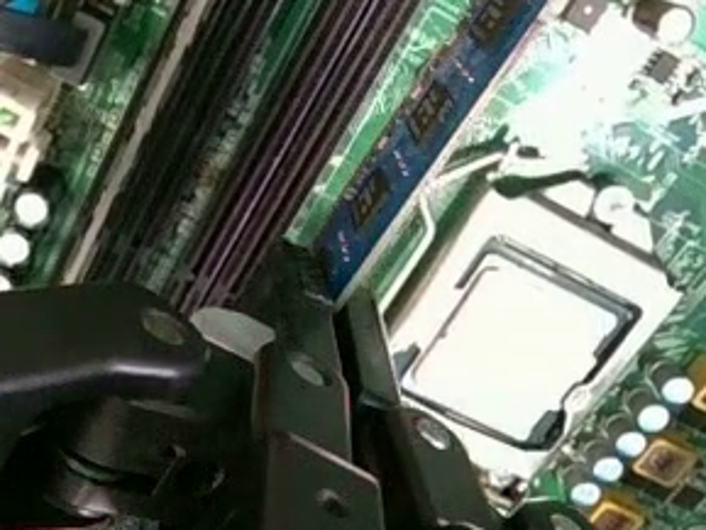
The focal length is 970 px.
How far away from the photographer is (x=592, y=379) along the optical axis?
0.200m

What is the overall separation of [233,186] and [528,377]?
7.1 cm

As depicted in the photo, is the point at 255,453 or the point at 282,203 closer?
the point at 255,453

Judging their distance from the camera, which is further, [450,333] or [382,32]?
[450,333]

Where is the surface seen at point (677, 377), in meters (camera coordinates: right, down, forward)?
(0.064, 0.023, 0.200)

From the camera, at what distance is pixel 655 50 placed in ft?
0.597

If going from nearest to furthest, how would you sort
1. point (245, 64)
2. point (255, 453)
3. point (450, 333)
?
point (255, 453) < point (245, 64) < point (450, 333)

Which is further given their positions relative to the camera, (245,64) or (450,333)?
(450,333)

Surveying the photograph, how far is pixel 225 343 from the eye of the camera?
0.132 metres

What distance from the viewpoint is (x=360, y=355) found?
147 millimetres

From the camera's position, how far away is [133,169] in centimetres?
17.2

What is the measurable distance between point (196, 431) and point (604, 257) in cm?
10.5

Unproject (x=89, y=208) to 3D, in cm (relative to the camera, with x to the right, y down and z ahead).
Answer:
(-4.9, -1.0, 17.6)

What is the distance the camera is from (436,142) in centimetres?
16.1

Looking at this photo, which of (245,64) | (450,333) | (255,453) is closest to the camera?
(255,453)

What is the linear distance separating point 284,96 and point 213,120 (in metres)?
0.013

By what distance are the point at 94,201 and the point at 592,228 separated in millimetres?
93

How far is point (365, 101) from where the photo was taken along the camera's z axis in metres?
0.180

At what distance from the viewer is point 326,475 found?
99 mm

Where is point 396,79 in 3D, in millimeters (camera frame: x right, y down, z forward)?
(7, -33, 180)

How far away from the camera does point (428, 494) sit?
11.4 centimetres

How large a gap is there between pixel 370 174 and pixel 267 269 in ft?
0.084

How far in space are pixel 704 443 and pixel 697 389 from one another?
21 mm
